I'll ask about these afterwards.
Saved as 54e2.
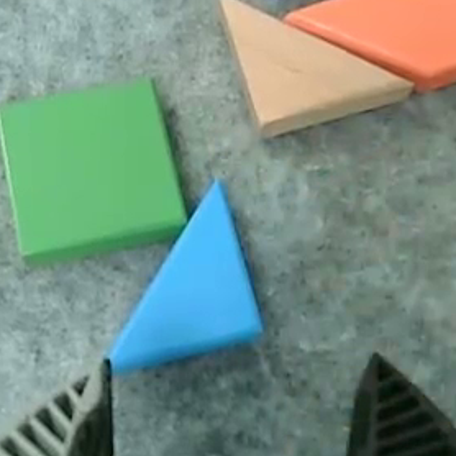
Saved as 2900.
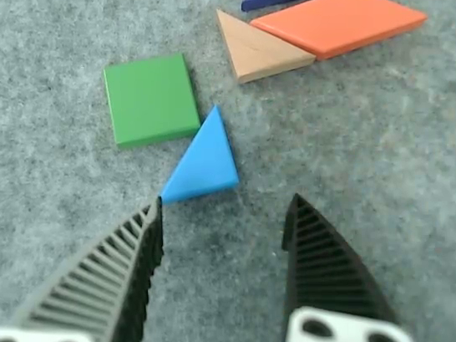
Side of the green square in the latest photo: left.
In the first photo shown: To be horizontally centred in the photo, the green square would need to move right.
